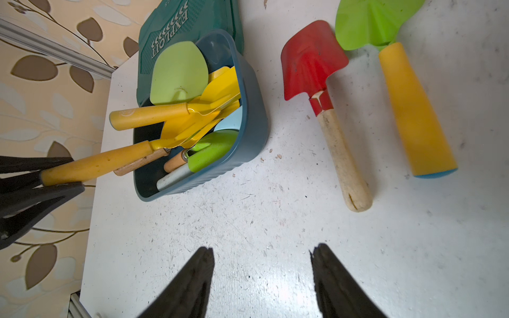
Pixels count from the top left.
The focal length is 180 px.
What left-right and up-down translation of the end effector aligns it with the yellow handle seen at <413, 110>, leaving depth alone?
Right: 11.6 cm and up: 5.6 cm

What left-right and up-down translation of the end effector aligns it with the red shovel seen at <311, 60>, leaving depth alone?
Right: 5.3 cm and up: 8.8 cm

How much more forward travel do the fingers need to be level with the yellow shovel seen at <96, 165>?
11.0 cm

